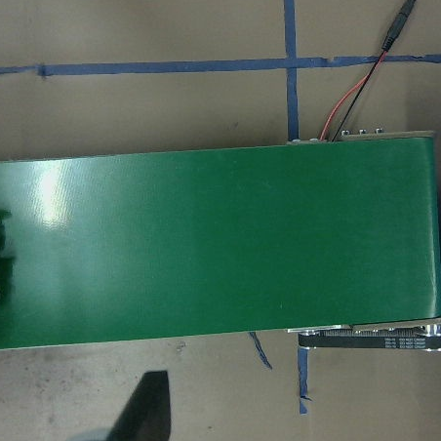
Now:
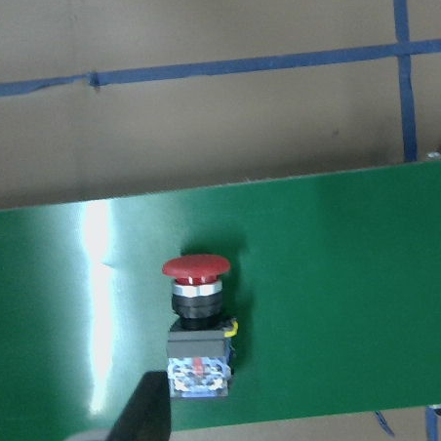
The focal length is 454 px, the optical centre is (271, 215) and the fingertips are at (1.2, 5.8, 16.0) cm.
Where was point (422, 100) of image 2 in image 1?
[304, 103]
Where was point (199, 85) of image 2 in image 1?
[127, 80]
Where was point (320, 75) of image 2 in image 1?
[225, 79]
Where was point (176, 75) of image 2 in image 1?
[109, 71]
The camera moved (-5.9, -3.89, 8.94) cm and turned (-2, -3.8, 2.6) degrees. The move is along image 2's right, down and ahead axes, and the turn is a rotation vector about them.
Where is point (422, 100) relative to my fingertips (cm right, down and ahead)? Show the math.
Same point in image 1: (304, 103)
Lens distortion: small
Without the rotation = (304, 103) rotated by (2, 3.8, -2.6) degrees = (329, 83)
Shift in x = 329 - 422 = -93 px
Pixels from centre = 329 - 271 = 58 px
Depth = (focal length · move right - pixels from centre · move ahead) / shift = (454 · (-5.9) - 58 · 8.94) / (-93) = (-2678.6 - 518.52) / (-93) = -3197.12 / (-93) = 34.4 cm
Right of the camera = (x - centre x) · depth / focal length = (422 - 271) · 34.4 / 454 = 11.4 cm
Down from the camera = (y - centre y) · depth / focal length = (100 - 215) · 34.4 / 454 = -8.7 cm
Offset = (right, down, depth) - fingertips = (11.4, -8.7, 34.4) - (1.2, 5.8, 16.0) = (10.2, -14.5, 18.4) cm
Would the fingertips close on that exact spot? no
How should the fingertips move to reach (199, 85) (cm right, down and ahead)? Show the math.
Same point in image 1: (127, 80)
Lens distortion: small
Without the rotation = (127, 80) rotated by (2, 3.8, -2.6) degrees = (152, 71)
Shift in x = 152 - 199 = -47 px
Pixels from centre = 152 - 271 = -119 px
Depth = (focal length · move right - pixels from centre · move ahead) / shift = (454 · (-5.9) - (-119) · 8.94) / (-47) = (-2678.6 - (-1063.86)) / (-47) = -1614.74 / (-47) = 34.4 cm
Right of the camera = (x - centre x) · depth / focal length = (199 - 271) · 34.4 / 454 = -5.5 cm
Down from the camera = (y - centre y) · depth / focal length = (85 - 215) · 34.4 / 454 = -9.9 cm
Offset = (right, down, depth) - fingertips = (-5.5, -9.9, 34.4) - (1.2, 5.8, 16.0) = (-6.7, -15.7, 18.4) cm
Would the fingertips close on that exact spot? no
